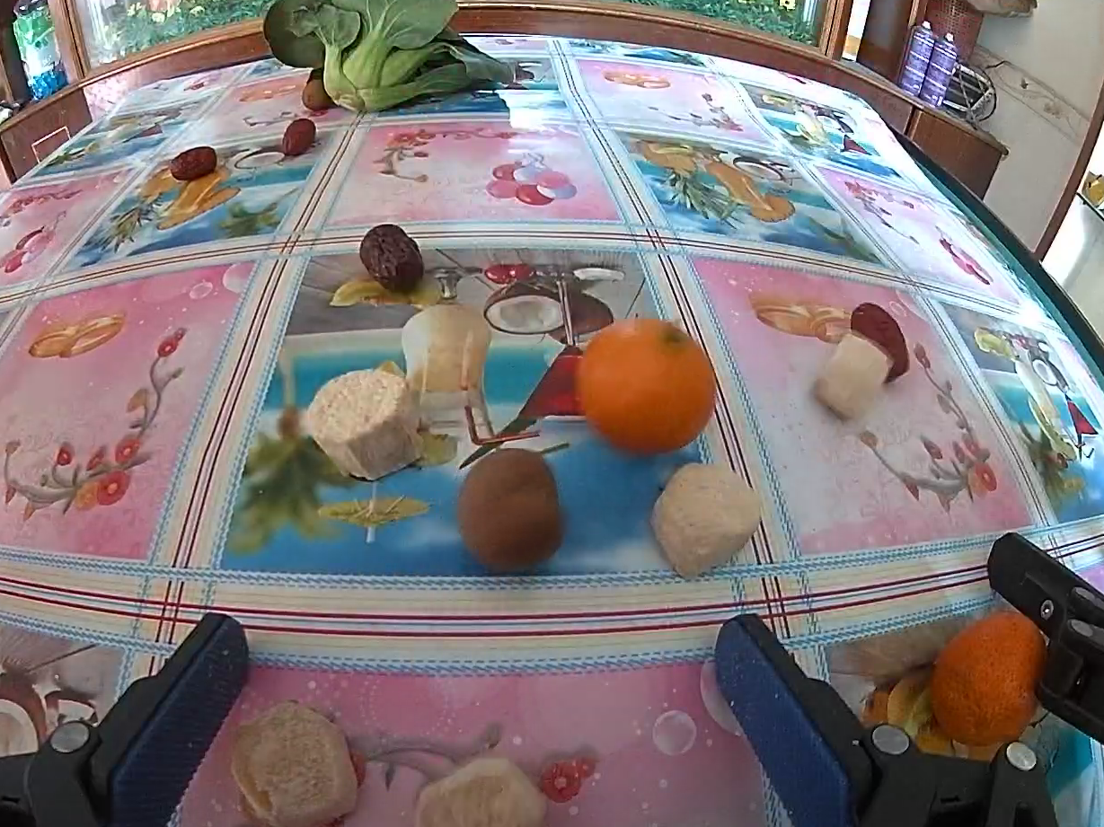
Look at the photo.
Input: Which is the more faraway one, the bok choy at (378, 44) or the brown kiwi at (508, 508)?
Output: bok choy
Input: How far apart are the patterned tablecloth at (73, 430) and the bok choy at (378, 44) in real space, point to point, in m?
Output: 0.280
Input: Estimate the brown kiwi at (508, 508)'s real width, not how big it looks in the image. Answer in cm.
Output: 2.2
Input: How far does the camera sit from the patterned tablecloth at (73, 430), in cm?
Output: 14.6
